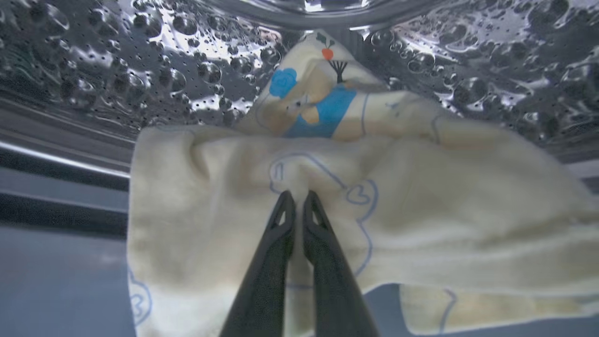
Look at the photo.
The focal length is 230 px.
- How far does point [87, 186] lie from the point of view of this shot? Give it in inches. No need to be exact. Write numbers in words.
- five inches
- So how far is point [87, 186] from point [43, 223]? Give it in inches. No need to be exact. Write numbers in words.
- one inch
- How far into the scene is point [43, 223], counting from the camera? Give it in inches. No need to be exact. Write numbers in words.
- four inches
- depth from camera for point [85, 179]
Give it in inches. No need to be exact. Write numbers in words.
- five inches
